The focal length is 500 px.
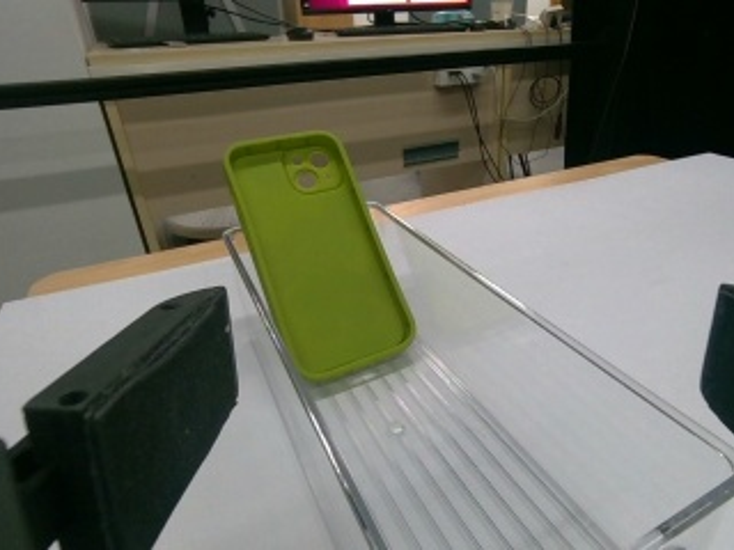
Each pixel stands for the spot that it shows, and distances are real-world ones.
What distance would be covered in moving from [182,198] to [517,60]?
38.73 inches

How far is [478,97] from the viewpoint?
5.229ft

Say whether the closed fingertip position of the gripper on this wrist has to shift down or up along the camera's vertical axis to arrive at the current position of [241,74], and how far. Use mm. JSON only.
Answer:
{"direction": "up", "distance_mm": 422}

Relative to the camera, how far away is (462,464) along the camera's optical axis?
222mm

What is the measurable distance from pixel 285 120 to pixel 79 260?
2.150 ft

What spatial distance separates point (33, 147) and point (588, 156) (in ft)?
4.88

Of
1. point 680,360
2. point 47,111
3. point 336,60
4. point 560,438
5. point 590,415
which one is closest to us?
point 590,415

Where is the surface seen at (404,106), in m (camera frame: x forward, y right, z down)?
(1.538, 0.120, -0.524)

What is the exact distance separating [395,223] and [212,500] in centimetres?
17.3

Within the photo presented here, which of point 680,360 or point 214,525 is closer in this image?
point 214,525

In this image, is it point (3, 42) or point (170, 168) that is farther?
point (170, 168)

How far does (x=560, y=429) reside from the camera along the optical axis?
0.664 ft

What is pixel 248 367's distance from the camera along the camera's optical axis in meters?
0.31

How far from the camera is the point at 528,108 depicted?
1.67m

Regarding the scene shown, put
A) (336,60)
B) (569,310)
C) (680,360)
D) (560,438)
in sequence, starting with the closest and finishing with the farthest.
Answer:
1. (560,438)
2. (680,360)
3. (569,310)
4. (336,60)

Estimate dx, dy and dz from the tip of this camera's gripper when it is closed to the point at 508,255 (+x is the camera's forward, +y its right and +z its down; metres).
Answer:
(0.296, 0.098, -0.024)

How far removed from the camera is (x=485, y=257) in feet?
1.34

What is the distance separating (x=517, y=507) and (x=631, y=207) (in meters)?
0.39

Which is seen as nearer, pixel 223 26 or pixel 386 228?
pixel 386 228

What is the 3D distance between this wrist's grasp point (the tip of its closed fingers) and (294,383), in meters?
0.08

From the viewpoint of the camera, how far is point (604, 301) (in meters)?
0.34

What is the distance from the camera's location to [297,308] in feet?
0.94

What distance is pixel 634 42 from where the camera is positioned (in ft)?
4.17

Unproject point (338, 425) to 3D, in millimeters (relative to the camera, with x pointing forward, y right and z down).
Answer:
(253, -14, 76)

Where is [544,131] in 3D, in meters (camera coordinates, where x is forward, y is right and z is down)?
(1.744, 0.644, -0.519)

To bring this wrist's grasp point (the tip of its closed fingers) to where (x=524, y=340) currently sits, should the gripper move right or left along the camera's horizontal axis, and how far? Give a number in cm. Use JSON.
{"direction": "right", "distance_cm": 4.7}

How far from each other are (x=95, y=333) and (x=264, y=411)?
0.15 m
